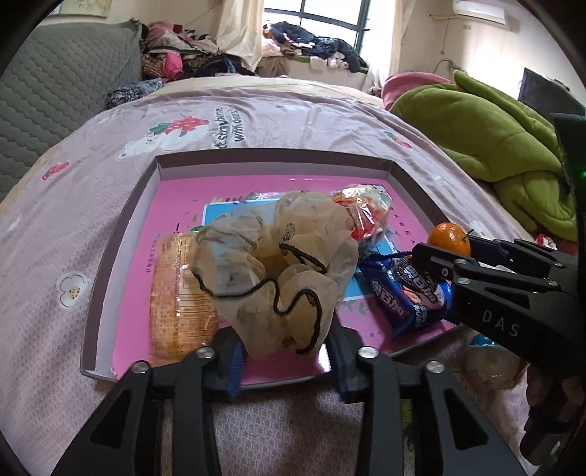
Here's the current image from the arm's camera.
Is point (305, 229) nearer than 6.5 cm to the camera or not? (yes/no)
No
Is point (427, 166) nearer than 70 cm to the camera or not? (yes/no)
Yes
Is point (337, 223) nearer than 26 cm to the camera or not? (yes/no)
Yes
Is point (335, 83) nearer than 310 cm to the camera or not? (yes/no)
Yes
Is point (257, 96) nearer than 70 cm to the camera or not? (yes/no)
Yes
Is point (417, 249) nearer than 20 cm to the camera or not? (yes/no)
Yes
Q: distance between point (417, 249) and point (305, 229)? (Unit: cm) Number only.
9.5
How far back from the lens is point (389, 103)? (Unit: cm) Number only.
59.3
